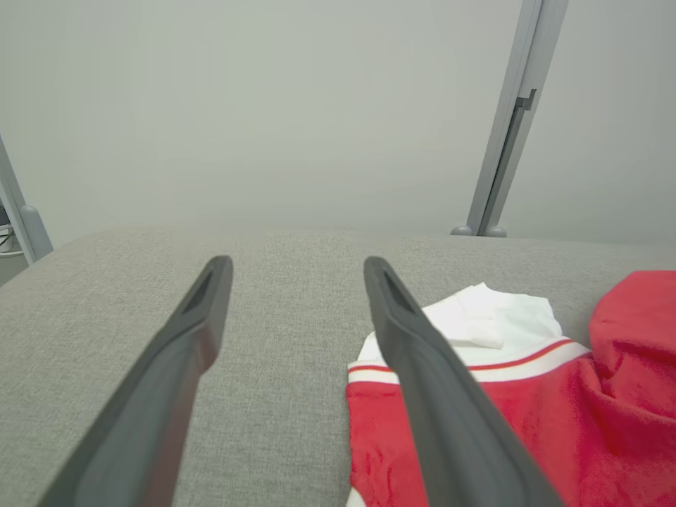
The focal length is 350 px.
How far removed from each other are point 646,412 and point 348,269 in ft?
0.721

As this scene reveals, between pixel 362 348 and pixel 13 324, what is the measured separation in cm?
28.0

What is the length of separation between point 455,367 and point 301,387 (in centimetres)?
16.2

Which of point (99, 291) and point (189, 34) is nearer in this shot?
point (99, 291)

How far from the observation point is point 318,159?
25.19 inches

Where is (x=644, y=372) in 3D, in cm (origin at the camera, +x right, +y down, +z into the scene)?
(16.4, 6.4, 19.3)

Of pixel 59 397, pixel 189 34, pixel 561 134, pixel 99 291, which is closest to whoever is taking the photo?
pixel 59 397

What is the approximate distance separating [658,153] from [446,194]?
373 millimetres

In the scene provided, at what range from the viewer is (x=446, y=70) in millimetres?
564

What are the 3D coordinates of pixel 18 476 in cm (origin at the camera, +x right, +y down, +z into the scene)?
(-16.4, 11.6, 15.9)

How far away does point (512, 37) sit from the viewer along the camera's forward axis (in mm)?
542

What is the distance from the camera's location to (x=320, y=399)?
0.681ft

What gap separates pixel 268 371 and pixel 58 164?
725mm

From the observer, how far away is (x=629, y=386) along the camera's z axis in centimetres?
19.0

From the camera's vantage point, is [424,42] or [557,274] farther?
[424,42]

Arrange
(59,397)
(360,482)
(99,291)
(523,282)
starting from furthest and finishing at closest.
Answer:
1. (523,282)
2. (99,291)
3. (59,397)
4. (360,482)

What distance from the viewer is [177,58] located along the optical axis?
0.550 meters

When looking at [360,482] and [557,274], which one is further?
[557,274]

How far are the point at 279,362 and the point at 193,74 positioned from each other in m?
0.550

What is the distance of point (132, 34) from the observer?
0.529 meters

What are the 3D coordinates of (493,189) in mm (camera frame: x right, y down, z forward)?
(297, -124, 685)

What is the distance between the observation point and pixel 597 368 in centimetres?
20.8

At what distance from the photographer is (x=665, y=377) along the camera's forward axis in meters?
0.189
